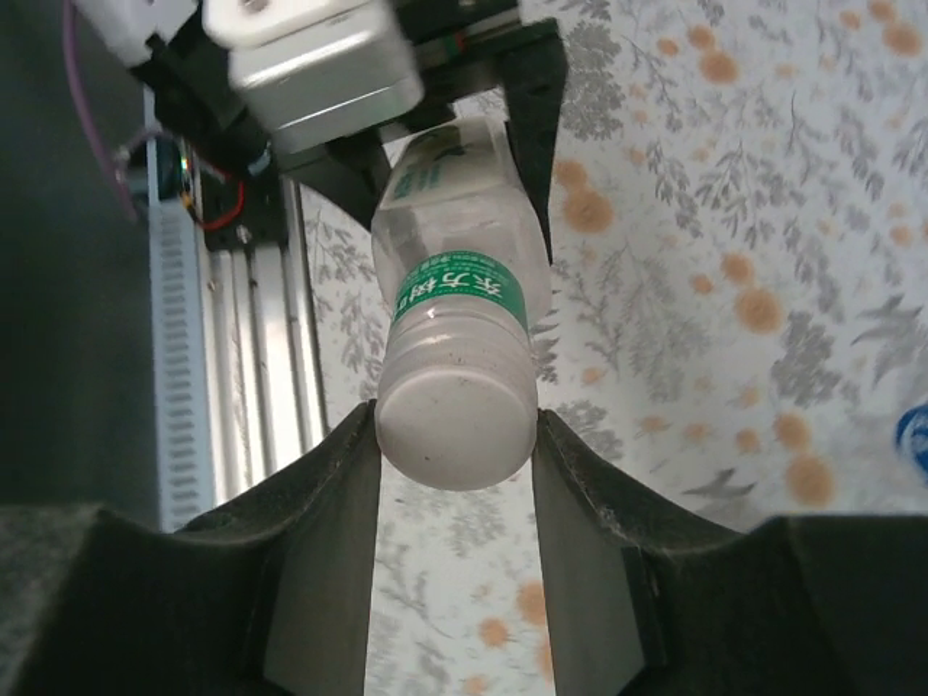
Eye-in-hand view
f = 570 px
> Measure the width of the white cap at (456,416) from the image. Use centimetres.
3.7cm.
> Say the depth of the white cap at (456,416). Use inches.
5.2in.
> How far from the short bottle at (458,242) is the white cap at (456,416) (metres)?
0.075m.
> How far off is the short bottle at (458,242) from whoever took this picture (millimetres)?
188mm.
